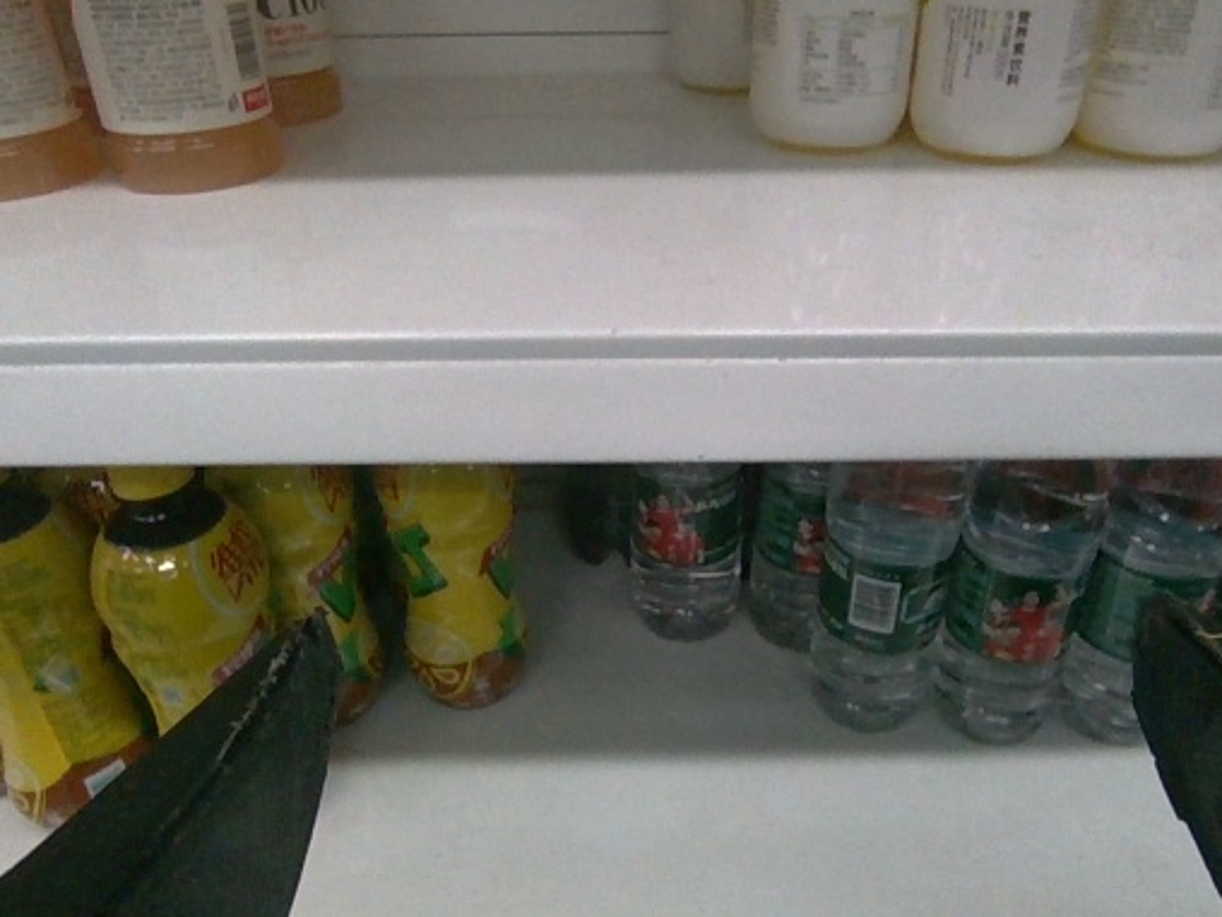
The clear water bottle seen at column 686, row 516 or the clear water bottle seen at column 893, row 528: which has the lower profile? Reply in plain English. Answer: The clear water bottle seen at column 686, row 516 is less tall.
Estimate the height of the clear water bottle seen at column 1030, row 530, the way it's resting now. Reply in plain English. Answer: It's 17.1cm tall.
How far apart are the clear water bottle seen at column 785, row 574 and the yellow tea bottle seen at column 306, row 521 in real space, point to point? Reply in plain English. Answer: 25.6cm or so.
